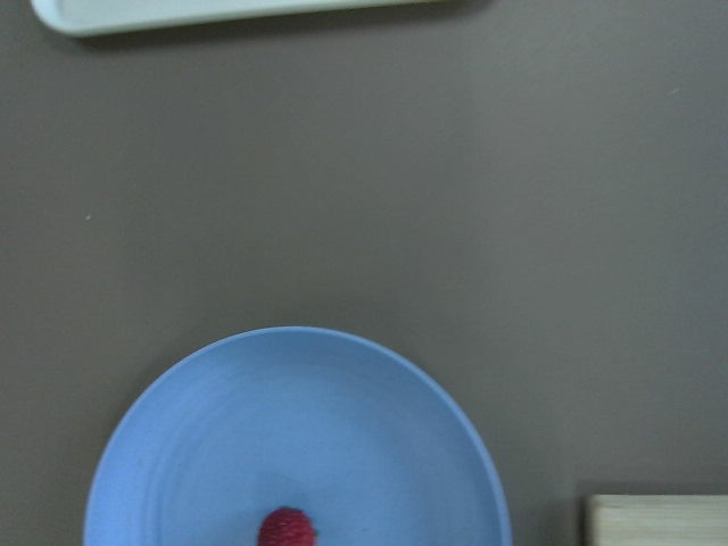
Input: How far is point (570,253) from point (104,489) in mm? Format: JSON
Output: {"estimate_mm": 300}
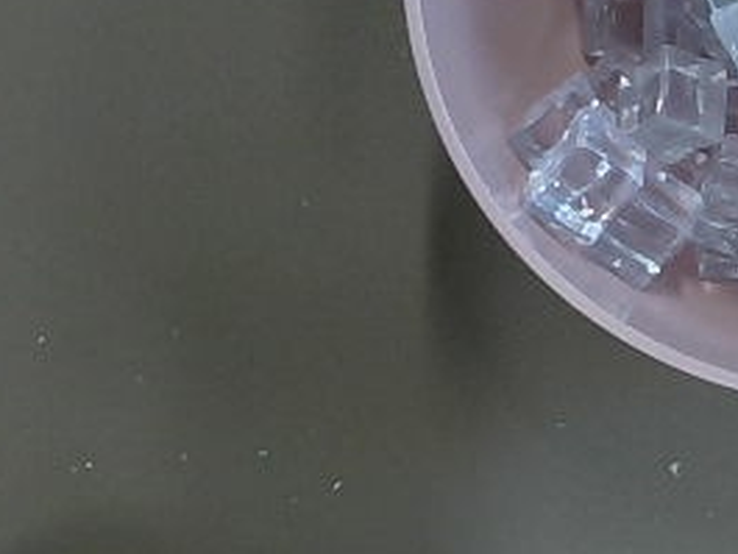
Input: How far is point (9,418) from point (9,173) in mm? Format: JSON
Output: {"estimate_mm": 73}
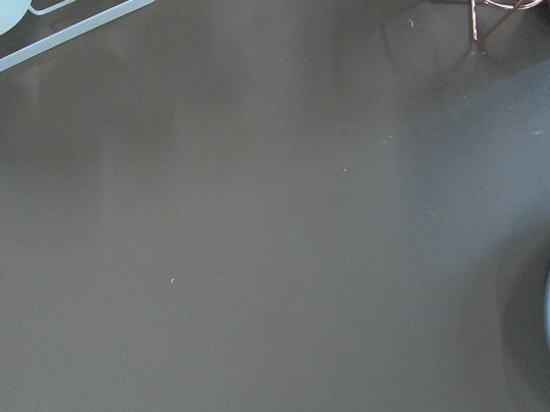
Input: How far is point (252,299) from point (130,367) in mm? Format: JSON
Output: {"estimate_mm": 111}
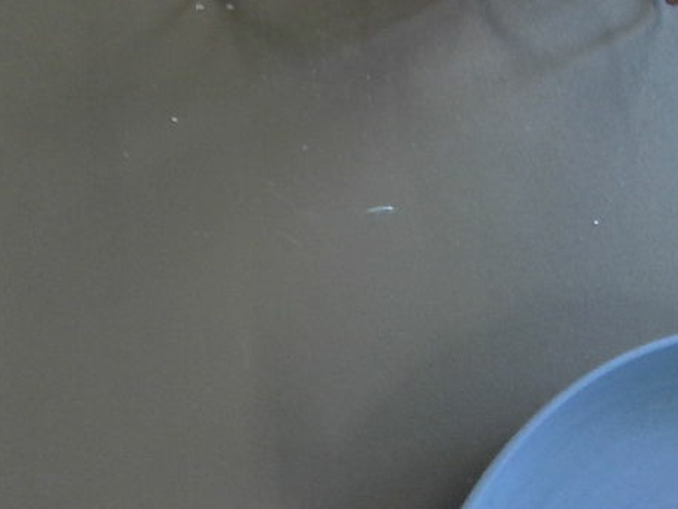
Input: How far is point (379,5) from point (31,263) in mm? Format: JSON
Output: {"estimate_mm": 142}
